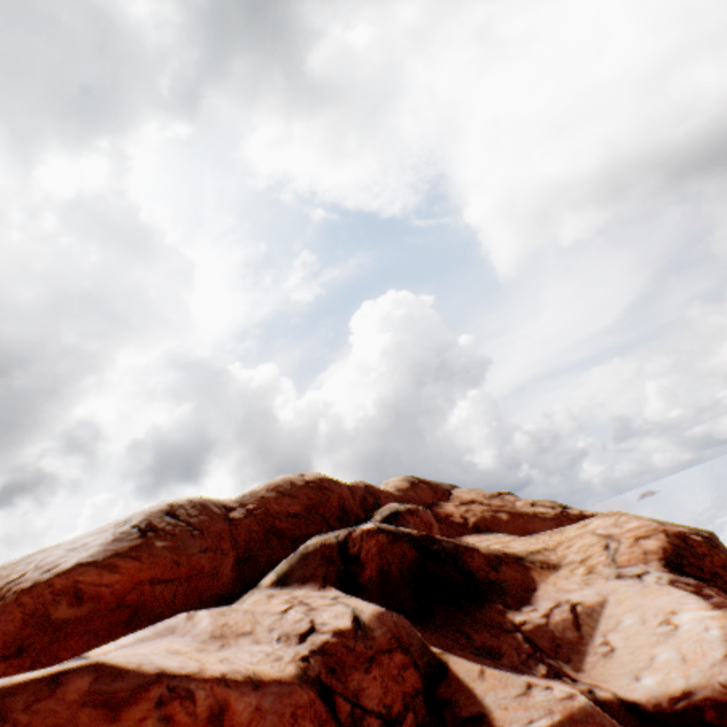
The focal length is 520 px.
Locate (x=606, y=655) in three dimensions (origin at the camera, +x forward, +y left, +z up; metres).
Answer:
(18.79, -7.76, -9.48)

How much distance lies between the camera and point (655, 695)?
657 inches

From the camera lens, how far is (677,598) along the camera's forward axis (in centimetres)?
1968

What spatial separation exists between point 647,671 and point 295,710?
35.6ft

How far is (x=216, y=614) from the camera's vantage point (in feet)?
59.0

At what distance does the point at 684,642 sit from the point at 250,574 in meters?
16.9

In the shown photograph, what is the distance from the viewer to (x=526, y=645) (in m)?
19.1

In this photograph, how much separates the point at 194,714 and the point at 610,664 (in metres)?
13.2

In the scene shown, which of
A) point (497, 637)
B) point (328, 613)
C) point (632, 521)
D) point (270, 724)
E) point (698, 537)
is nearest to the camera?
point (270, 724)

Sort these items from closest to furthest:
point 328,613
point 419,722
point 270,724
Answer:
point 270,724, point 419,722, point 328,613

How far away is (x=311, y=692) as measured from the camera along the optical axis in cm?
1422

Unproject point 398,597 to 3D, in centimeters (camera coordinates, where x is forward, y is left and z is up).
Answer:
(2177, -122, -923)

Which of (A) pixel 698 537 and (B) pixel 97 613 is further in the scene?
(A) pixel 698 537

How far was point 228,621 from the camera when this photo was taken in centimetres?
1755

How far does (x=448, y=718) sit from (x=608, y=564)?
11618mm

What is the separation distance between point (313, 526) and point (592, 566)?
42.7 ft

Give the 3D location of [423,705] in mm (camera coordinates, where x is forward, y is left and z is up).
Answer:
(15915, -1531, -9607)

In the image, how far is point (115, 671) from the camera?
12.1m

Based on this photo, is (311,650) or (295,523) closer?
(311,650)

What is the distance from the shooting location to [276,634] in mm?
16684

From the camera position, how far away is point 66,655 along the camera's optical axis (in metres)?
19.9

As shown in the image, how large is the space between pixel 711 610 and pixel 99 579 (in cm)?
2156

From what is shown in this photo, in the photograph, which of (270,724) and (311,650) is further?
(311,650)
